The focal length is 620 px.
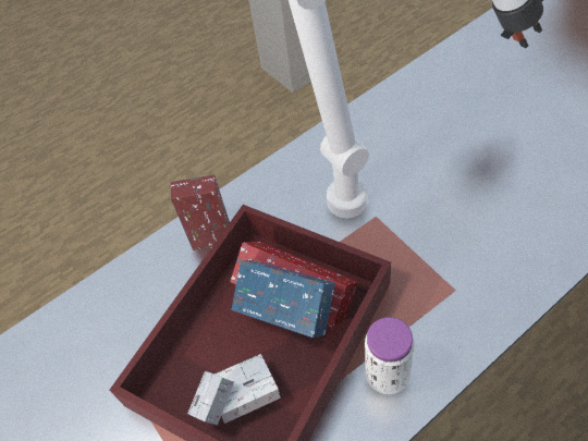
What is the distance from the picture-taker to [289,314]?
986 millimetres

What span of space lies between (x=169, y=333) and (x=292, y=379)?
223mm

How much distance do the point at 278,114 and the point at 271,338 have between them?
1753 millimetres

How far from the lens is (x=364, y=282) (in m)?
1.122

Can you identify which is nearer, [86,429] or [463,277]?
[86,429]

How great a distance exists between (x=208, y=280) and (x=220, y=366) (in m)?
0.157

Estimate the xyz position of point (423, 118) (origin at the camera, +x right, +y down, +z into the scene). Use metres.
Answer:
(0.281, -0.223, 1.353)

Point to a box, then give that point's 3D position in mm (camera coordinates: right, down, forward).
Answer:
[283,297], at (-16, 123, 993)

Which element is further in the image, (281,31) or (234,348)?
(281,31)

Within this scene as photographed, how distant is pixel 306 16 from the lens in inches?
32.68

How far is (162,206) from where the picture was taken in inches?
97.04

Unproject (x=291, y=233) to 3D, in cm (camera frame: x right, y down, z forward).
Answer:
(-0.5, 2.4, 113.2)

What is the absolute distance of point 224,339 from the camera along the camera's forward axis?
1.084 meters

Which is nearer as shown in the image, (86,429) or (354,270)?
(86,429)

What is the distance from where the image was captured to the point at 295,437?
0.900 metres

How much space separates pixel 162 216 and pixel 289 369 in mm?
1508

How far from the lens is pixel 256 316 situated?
1.018 meters

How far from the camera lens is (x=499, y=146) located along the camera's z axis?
128.4 centimetres
